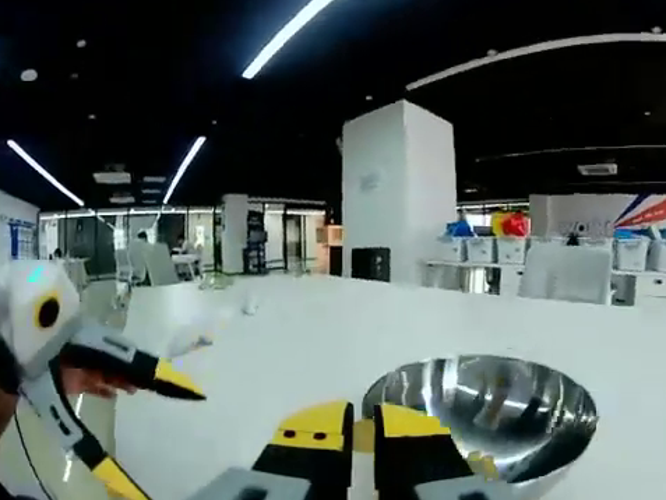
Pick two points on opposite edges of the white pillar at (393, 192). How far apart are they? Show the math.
Real span: about 141.3 cm
Edge pixels: (342, 192), (455, 192)
Span in the image = 455 - 342 = 113 px
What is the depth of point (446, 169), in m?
3.442
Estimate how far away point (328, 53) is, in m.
2.346
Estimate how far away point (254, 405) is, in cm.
35.8
